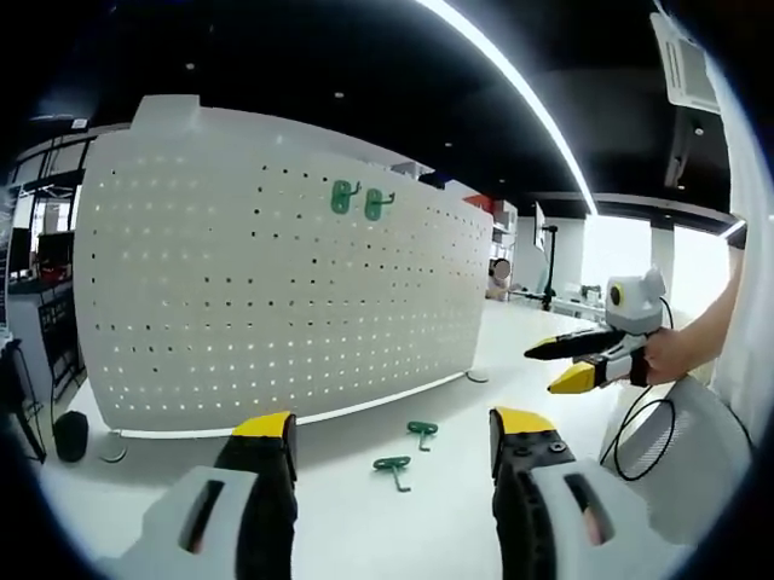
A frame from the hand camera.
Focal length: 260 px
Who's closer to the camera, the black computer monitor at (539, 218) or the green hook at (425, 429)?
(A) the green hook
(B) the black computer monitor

(A)

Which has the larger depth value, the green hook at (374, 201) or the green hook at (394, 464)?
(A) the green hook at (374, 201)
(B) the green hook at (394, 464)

(A)

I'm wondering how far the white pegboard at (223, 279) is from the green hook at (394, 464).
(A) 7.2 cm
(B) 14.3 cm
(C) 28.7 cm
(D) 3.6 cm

(C)

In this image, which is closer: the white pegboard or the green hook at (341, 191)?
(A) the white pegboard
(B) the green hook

(A)

